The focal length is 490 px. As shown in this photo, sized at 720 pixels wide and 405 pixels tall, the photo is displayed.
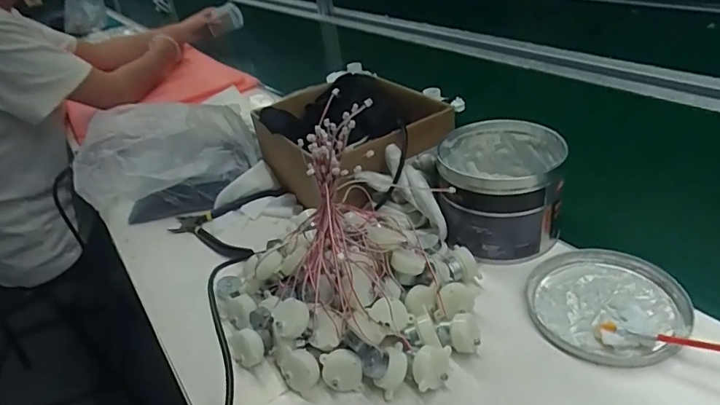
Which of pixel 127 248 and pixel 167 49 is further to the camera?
pixel 167 49

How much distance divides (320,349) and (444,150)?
0.260 meters

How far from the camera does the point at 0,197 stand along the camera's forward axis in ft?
2.982

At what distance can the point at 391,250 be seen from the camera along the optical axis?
45.6 centimetres

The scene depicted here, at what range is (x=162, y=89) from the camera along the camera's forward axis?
107.2cm

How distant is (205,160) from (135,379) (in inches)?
29.61

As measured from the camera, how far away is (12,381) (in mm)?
1142

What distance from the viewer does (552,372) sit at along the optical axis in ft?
1.272

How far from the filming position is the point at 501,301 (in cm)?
45.2

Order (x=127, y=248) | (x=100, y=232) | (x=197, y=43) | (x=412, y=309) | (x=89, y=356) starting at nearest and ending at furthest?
1. (x=412, y=309)
2. (x=127, y=248)
3. (x=100, y=232)
4. (x=89, y=356)
5. (x=197, y=43)

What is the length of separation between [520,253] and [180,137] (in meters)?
0.438

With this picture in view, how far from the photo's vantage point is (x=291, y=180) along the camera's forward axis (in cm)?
62.1

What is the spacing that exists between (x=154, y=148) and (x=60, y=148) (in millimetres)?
399

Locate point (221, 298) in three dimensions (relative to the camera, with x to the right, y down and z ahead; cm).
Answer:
(-13.5, 9.4, 48.0)

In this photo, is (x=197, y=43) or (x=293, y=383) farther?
(x=197, y=43)

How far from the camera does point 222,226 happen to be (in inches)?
24.32

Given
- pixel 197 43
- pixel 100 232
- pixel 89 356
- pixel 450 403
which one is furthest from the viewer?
pixel 197 43

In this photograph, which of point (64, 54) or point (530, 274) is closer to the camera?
point (530, 274)

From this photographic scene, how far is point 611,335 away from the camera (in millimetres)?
399

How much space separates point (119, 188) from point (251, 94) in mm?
452

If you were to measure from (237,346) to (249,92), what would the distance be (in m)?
0.684

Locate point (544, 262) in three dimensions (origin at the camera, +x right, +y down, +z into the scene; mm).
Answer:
(182, 59, 483)

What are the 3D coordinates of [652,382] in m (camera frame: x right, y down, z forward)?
(0.221, 0.136, 0.369)
